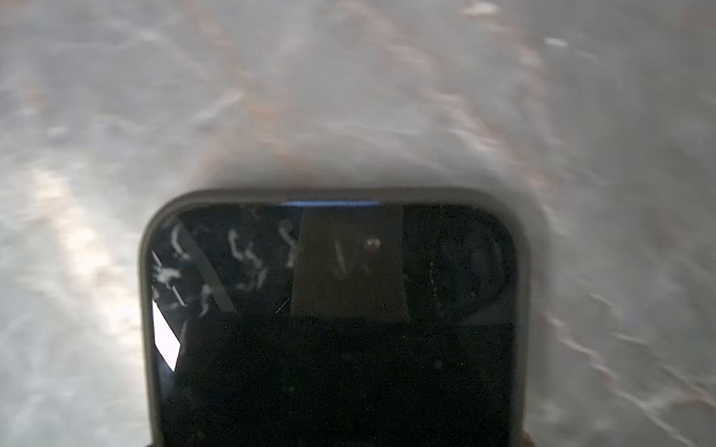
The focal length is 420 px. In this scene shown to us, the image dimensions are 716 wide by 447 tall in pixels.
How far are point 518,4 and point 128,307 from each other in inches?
3.57

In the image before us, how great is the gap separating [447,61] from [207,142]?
0.151 ft

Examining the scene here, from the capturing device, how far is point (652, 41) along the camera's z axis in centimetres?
7.9

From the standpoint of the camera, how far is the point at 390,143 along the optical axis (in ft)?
0.26

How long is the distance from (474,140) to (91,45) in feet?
0.24

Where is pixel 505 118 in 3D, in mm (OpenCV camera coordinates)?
(27, -18, 80)

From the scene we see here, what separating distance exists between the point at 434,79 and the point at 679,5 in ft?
0.14

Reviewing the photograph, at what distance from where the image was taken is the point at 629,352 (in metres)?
0.09

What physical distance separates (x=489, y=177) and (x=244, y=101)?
0.05 m

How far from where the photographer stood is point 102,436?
86 millimetres

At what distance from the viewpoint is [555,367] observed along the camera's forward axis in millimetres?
87

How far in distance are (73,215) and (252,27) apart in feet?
0.16

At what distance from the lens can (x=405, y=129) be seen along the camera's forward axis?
0.08 meters

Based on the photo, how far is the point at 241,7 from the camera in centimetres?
7.5

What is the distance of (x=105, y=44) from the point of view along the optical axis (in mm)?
75

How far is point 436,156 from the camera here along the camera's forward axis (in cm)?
8.0

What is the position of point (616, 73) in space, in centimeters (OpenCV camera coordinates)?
(4.6, -2.5, 7.9)

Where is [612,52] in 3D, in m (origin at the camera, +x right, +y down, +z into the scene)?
(0.045, -0.028, 0.079)
